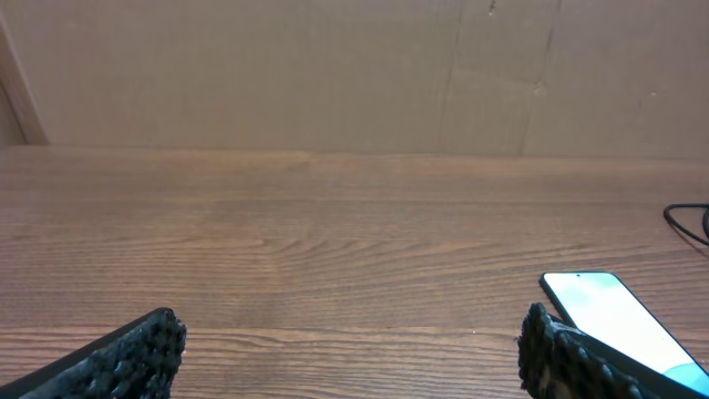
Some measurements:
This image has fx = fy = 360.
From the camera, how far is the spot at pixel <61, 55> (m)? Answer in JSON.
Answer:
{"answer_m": 0.547}
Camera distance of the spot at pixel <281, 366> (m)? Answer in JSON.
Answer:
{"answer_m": 0.270}
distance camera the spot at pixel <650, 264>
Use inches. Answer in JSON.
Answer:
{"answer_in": 15.2}
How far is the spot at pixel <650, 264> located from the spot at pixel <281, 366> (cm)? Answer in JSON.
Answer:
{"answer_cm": 39.6}
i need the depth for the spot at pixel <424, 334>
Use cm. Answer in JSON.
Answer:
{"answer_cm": 29.9}
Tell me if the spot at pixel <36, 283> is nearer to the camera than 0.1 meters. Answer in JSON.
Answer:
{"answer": false}
